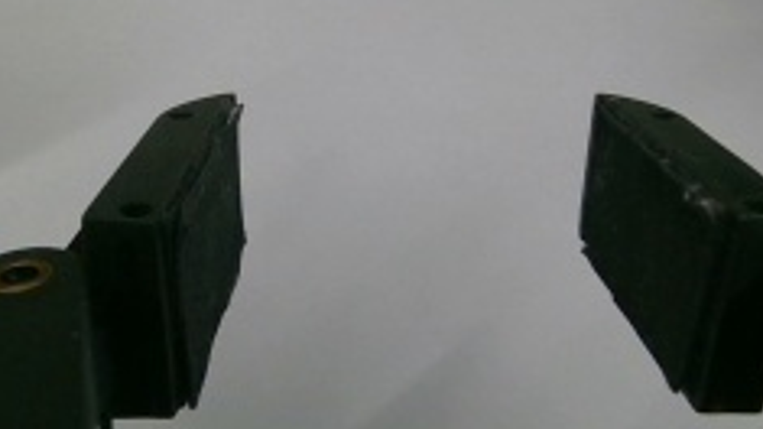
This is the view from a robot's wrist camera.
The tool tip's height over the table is 5 centimetres.
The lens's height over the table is 14 centimetres.
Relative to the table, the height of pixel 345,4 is 0 centimetres.
